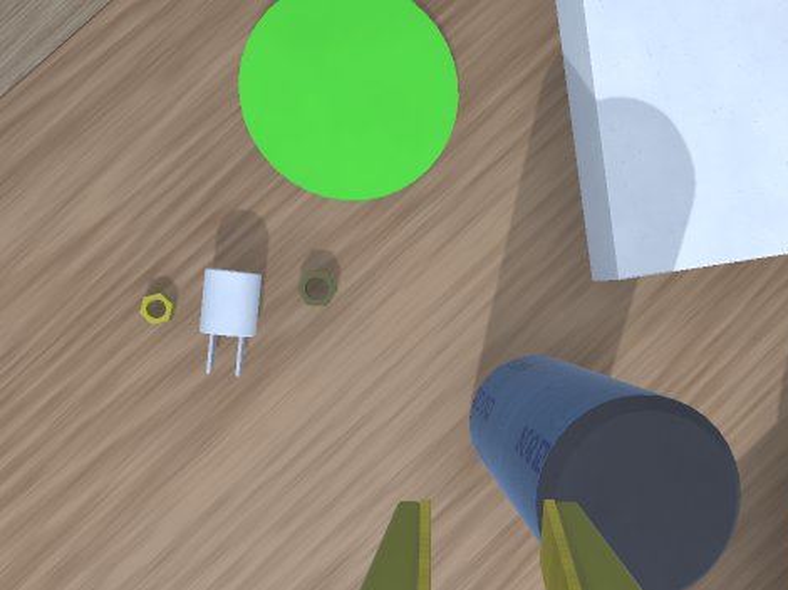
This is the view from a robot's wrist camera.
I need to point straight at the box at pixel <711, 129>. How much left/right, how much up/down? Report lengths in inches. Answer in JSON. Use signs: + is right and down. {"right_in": 4.5, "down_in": -2.6}
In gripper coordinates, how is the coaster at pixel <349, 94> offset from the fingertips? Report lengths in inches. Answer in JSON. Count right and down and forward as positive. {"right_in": -2.0, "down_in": -3.2, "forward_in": 8.0}
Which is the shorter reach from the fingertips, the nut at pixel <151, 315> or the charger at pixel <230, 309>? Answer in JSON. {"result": "charger"}
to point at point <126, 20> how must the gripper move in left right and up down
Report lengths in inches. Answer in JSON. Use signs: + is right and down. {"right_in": -5.9, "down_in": -4.5}
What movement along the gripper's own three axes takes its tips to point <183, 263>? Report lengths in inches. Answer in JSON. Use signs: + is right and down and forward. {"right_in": -5.0, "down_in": -0.3, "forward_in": 6.9}
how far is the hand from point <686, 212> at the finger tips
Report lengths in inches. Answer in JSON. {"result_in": 8.2}
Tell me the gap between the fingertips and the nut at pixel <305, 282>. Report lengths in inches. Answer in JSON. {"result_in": 7.3}
